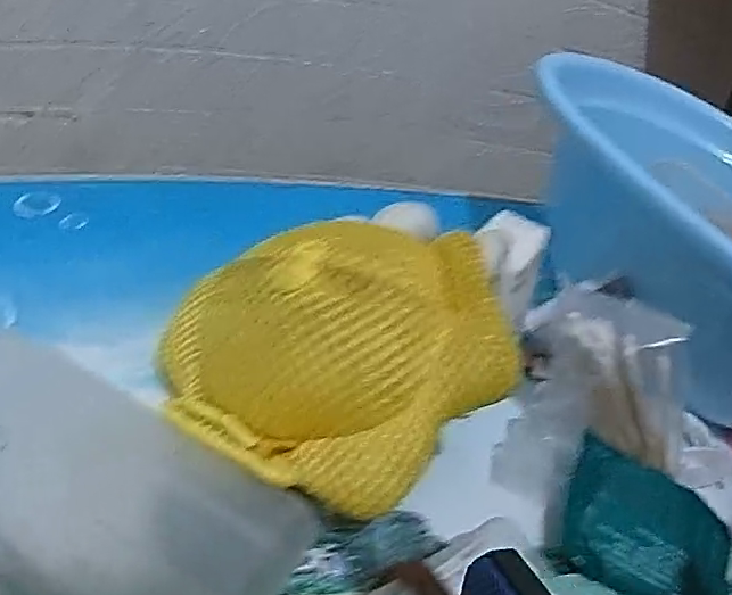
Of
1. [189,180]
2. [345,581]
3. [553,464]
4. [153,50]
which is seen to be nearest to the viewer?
[345,581]

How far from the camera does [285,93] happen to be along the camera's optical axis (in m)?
0.776

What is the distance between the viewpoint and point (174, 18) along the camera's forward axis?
0.678m

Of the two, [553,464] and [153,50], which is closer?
[553,464]

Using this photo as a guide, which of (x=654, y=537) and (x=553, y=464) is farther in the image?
(x=553, y=464)

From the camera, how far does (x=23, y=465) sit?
156 mm

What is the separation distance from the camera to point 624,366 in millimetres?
236

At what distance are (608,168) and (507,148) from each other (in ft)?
2.222

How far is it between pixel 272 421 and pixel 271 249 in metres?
0.051

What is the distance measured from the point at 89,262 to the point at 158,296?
0.035 m

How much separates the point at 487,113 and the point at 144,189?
0.634 m

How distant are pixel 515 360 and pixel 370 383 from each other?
4.3 centimetres

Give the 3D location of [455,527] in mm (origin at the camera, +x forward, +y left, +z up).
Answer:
(223, -33, -74)

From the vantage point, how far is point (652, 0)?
813 millimetres

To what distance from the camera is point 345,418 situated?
19.0 cm

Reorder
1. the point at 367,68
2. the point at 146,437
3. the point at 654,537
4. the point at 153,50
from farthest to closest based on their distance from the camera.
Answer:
the point at 367,68, the point at 153,50, the point at 654,537, the point at 146,437

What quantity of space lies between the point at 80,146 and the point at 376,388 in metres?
0.666

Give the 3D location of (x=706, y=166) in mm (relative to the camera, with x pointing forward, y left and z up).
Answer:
(428, -235, 88)

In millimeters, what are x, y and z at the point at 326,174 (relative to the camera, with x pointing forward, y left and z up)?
(866, 46, 153)

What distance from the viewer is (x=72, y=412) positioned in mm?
174

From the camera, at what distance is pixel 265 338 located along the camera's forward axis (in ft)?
0.637

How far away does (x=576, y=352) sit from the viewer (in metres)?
0.240

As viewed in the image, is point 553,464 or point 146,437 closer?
point 146,437
